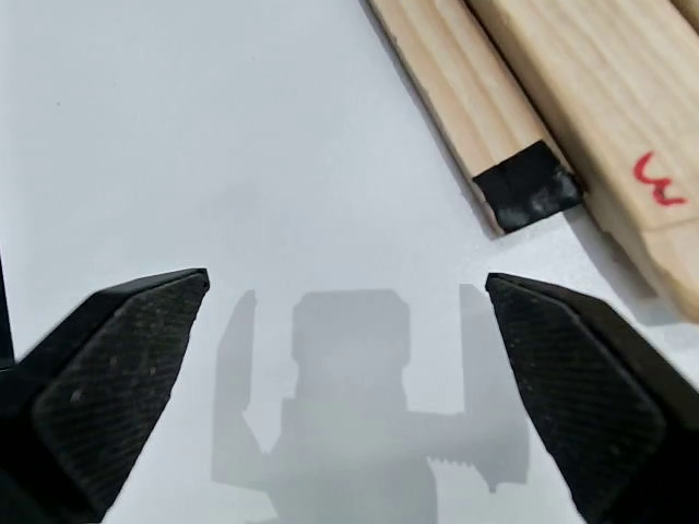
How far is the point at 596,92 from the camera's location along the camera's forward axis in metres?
0.105

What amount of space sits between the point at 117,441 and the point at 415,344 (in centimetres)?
9.5

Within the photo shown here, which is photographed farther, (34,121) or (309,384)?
(34,121)

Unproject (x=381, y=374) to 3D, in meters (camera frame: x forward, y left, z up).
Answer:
(0.128, -0.013, -0.041)

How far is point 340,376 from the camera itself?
131 mm

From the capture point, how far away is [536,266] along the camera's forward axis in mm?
123

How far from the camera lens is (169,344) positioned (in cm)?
8.1

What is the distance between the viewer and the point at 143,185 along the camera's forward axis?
168mm

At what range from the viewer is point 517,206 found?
117mm

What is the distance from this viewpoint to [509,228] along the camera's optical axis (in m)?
0.119

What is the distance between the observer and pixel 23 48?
208 mm

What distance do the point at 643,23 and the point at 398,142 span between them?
3.46 inches

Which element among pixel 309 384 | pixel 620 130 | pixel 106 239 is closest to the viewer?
pixel 620 130

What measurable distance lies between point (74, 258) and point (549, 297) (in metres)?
0.215

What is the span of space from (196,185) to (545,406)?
163 mm

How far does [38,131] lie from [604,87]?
0.923ft

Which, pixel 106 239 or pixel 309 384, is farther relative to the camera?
pixel 106 239

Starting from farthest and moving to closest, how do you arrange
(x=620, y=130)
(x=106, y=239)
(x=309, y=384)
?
(x=106, y=239)
(x=309, y=384)
(x=620, y=130)

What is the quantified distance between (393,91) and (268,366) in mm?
130

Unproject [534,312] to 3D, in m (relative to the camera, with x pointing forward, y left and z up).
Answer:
(0.078, -0.044, -0.010)

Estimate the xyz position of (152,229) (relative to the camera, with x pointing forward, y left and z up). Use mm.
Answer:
(164, 96, 20)

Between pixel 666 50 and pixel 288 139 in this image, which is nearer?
pixel 666 50

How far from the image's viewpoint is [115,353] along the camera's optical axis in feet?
0.208
